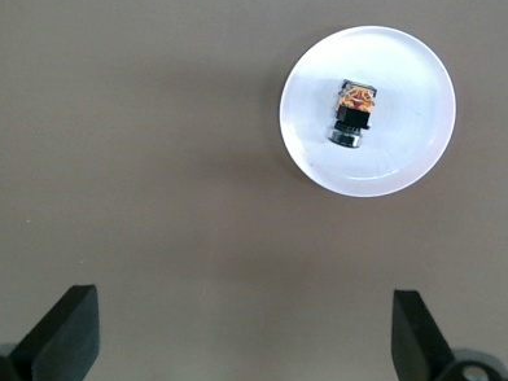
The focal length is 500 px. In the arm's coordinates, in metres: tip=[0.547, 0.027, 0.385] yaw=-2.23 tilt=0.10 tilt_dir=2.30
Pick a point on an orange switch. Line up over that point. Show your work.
Orange switch: pixel (354, 113)
Spot straight below the gripper: (276, 97)
Offset right in the image ≈ 0.081 m
Offset up in the image ≈ -0.012 m
Image right, in the arm's axes = (cos(yaw), sin(yaw)) = (cos(-2.23), sin(-2.23)) = (-0.612, -0.790)
Image up, in the arm's axes = (-sin(yaw), cos(yaw)) = (0.790, -0.612)
Move = offset right × image right + offset up × image up = 0.081 × (-0.612, -0.790) + (-0.012) × (0.790, -0.612) = (-0.059, -0.057) m
Target = tip + move = (0.547, 0.027) + (-0.059, -0.057) = (0.488, -0.030) m
Distance to move = √((-0.059)² + (-0.057)²) = 0.082 m
Already lined up (within 0.02 m)? 0.082 ≥ 0.02, so no
